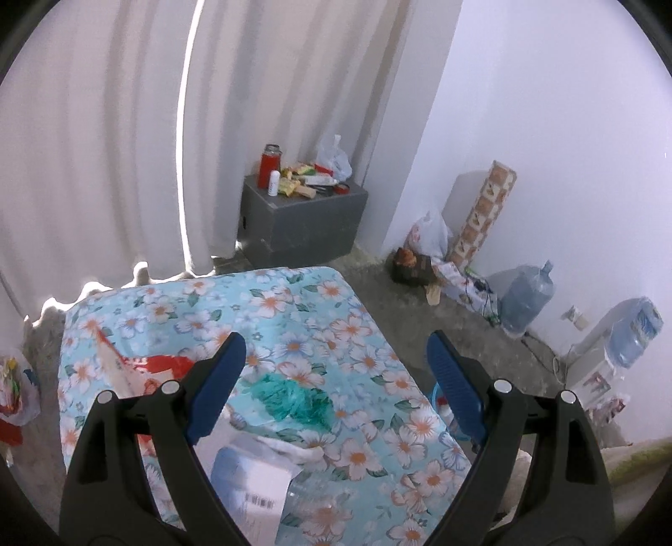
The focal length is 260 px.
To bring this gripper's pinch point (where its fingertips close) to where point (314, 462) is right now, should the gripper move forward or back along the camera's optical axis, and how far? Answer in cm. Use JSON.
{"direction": "forward", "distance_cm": 14.4}

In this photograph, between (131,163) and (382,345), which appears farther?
(131,163)

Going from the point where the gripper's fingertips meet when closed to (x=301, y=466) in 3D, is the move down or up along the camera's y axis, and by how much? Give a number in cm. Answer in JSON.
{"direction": "down", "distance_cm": 22.2}

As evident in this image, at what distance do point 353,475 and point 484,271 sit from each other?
1.620 meters

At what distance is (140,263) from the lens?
3.377 feet

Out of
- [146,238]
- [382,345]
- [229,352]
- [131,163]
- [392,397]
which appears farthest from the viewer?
[146,238]

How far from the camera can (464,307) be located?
1.380 m

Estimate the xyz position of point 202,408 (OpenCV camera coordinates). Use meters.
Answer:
(-0.045, 0.046, 0.069)

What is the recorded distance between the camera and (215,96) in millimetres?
729

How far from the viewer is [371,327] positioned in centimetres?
50.2

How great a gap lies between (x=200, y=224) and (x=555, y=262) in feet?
6.292

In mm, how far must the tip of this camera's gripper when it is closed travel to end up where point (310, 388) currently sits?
277

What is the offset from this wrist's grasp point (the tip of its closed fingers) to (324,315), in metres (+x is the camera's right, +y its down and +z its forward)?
(-0.025, 0.052, 0.368)

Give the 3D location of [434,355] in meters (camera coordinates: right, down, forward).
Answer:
(0.043, 0.037, 0.104)

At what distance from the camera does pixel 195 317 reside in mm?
406

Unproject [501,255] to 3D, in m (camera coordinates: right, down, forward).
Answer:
(1.048, -0.100, 1.419)

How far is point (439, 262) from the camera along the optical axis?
1461 mm

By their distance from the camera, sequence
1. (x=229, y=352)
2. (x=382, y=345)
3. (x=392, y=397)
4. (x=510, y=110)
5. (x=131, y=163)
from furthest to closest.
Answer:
(x=510, y=110) > (x=131, y=163) > (x=382, y=345) > (x=392, y=397) > (x=229, y=352)

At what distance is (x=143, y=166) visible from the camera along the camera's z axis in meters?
0.709

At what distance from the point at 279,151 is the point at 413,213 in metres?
0.846

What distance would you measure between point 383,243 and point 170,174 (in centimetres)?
115.0

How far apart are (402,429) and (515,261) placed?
1.468m

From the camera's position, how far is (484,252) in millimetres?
1507

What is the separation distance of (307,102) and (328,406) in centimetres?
126.8

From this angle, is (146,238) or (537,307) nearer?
(146,238)

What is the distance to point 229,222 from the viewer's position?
3.715 ft

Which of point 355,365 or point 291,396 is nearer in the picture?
point 291,396
